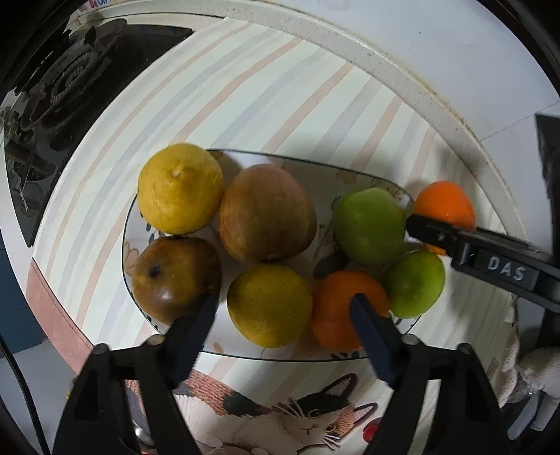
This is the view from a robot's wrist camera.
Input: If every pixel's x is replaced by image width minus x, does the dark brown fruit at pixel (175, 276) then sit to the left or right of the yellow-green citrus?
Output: right
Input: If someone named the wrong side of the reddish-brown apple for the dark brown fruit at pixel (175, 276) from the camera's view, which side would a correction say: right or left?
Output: left
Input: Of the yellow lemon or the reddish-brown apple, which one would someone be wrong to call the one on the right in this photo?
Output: the yellow lemon
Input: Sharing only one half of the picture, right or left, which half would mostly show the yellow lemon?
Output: left
